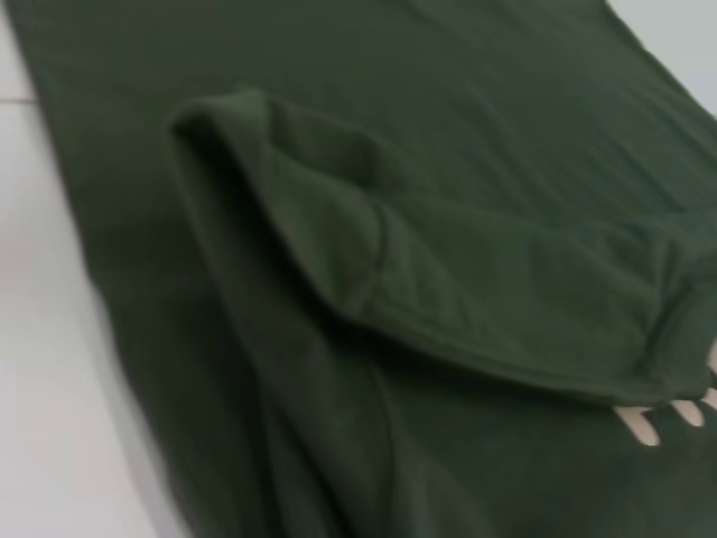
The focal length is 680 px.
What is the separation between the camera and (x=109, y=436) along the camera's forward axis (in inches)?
8.06

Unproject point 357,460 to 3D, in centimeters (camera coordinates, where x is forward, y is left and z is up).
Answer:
(22.2, -0.2, -6.1)

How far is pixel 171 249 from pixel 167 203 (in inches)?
0.96

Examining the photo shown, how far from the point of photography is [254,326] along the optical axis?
23.9cm

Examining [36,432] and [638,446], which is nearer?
[36,432]

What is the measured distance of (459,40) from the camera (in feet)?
1.528

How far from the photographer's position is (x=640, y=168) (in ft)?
1.459

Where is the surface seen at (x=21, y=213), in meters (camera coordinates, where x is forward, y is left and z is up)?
(0.245, 0.117, 0.021)

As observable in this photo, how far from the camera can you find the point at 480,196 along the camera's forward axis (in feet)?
1.167

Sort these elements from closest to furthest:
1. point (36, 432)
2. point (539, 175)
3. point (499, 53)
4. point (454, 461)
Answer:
point (36, 432), point (454, 461), point (539, 175), point (499, 53)

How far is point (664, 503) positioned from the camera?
0.871 ft

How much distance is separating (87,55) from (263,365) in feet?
0.579

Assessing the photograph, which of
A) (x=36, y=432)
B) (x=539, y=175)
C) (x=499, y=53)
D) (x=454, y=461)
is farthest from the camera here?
(x=499, y=53)

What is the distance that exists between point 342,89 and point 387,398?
0.197 metres

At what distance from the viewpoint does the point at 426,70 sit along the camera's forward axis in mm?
424

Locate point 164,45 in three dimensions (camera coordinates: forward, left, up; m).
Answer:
(0.339, 0.092, 0.112)

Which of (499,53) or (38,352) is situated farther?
(499,53)

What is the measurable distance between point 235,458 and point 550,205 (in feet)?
0.773

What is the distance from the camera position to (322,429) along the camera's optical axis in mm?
224

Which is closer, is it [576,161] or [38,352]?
[38,352]

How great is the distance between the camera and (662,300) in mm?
352

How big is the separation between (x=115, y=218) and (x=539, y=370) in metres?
0.178

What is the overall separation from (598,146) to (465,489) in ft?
0.939
